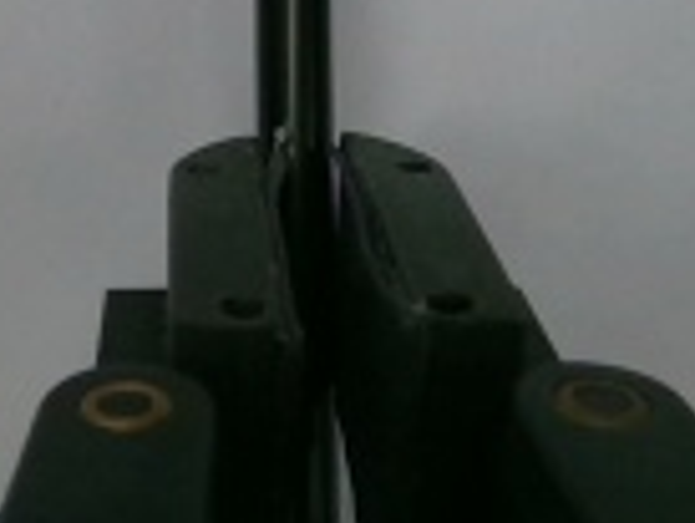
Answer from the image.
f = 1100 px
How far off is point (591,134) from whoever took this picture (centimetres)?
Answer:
13.0 cm
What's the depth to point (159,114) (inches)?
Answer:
4.9 in
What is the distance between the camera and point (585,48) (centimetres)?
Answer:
13.0 cm
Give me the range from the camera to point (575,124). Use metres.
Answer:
0.130 m
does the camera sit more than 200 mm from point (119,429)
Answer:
no
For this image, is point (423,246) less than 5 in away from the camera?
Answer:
yes
